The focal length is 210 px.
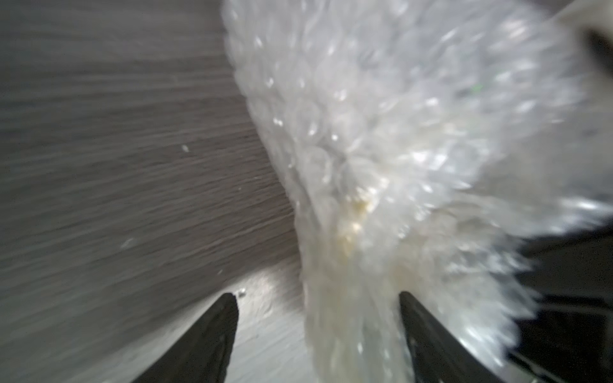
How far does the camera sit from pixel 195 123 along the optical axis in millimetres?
92

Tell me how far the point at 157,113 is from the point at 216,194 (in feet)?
0.125

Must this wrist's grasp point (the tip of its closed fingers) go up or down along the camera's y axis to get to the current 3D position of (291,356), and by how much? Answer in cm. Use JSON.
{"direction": "down", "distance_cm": 4.3}

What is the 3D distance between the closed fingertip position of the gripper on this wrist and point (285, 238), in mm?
34

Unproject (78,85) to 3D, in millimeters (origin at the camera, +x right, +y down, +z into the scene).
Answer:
(-82, -33, 75)

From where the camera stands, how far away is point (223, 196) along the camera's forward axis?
0.100 m

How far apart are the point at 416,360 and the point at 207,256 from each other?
0.309 feet

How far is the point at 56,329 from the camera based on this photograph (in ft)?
0.261

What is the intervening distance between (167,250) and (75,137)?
5.0cm

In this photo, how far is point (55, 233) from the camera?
3.02 inches

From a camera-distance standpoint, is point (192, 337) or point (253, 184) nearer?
point (192, 337)

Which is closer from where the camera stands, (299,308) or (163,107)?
(163,107)

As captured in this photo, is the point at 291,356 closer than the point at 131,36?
No

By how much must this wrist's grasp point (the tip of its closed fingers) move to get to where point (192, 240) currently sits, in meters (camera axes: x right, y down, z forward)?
(-0.053, -0.027, 0.001)

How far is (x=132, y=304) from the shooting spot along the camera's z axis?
8.9 cm

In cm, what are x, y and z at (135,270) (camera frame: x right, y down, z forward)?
(-7.2, 3.3, 8.8)

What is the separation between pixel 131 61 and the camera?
0.264 feet

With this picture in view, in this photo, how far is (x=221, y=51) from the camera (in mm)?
92

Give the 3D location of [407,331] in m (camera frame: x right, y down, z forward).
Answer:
(0.038, 0.053, 0.084)

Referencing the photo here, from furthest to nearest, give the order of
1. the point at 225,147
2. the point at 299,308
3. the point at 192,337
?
1. the point at 299,308
2. the point at 225,147
3. the point at 192,337

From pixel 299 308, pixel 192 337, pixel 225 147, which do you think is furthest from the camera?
pixel 299 308

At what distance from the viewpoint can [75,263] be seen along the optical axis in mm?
80

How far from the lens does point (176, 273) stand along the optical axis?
0.095m

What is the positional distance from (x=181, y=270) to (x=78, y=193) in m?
0.046

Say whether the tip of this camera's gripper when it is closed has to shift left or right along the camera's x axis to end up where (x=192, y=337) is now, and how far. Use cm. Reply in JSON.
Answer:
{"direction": "left", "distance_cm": 3.8}

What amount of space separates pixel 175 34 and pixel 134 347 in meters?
0.123
